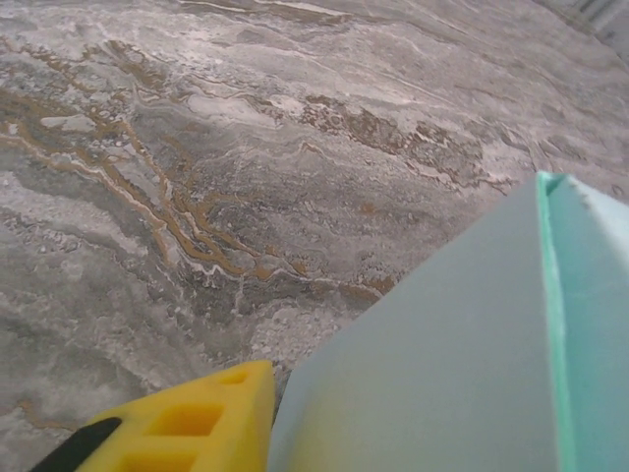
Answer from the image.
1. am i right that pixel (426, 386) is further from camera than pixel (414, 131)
No.
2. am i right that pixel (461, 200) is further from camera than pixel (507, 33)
No.
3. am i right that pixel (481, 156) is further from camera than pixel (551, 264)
Yes.
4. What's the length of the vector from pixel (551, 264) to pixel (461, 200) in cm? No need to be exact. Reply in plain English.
About 16 centimetres.
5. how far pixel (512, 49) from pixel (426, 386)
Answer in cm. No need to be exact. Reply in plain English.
Around 37 centimetres, point to point.
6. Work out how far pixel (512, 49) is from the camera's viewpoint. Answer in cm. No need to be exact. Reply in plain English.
The depth is 34 centimetres.
